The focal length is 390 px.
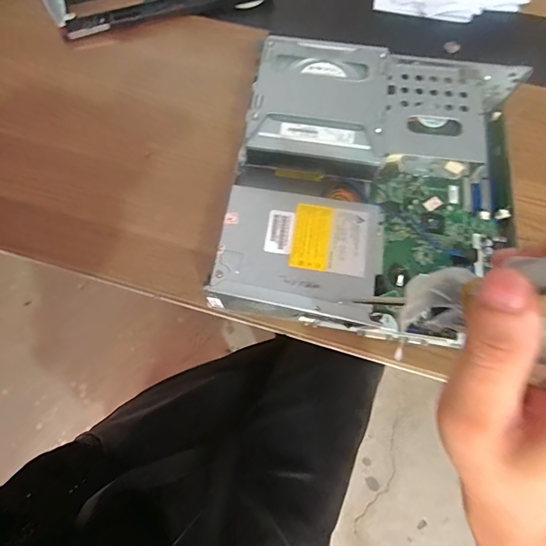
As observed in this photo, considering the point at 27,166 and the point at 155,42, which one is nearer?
the point at 27,166

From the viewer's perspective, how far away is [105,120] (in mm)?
492

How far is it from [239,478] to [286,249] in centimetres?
26.3

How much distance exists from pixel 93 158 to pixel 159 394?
32.3cm

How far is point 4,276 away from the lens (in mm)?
1089

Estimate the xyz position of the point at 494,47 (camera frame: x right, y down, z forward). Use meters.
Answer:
(0.337, -0.346, 0.586)

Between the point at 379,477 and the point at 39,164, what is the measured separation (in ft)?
3.409

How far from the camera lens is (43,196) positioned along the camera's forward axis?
47.7 cm

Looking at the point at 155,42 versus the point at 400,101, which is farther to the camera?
the point at 155,42

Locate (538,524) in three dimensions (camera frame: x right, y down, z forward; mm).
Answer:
(108, 101, 177)

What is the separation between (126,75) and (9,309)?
0.883 m

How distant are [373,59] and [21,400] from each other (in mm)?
1137

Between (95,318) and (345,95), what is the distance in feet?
3.152

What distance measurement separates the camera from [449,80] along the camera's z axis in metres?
0.435

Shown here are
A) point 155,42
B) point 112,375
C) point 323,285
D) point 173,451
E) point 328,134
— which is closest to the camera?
point 323,285

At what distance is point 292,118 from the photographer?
0.417 meters

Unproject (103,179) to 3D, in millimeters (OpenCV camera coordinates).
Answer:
(-213, -120, 477)

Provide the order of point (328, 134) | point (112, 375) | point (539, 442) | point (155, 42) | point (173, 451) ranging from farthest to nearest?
point (112, 375) > point (155, 42) > point (173, 451) > point (328, 134) > point (539, 442)

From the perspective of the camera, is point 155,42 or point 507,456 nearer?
point 507,456

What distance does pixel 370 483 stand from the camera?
3.417ft

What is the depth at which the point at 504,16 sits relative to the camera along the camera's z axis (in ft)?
1.900

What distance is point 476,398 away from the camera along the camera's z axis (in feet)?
0.494

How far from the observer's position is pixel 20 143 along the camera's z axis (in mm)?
483
